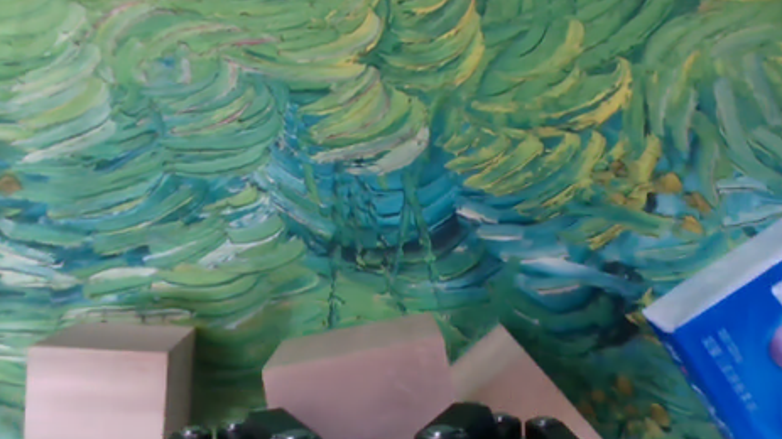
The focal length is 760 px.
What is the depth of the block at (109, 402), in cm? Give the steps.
Real size ≈ 7.2 cm
Edges: (25, 399), (189, 406)
Size in pixels = √((189 - 25)² + (406 - 399)²) = 164 px
Distance = focal length · real size / size in pixels = 760 · 7.2 / 164 = 33.4 cm
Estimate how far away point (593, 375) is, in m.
0.397
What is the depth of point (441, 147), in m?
0.390
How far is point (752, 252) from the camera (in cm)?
37.8
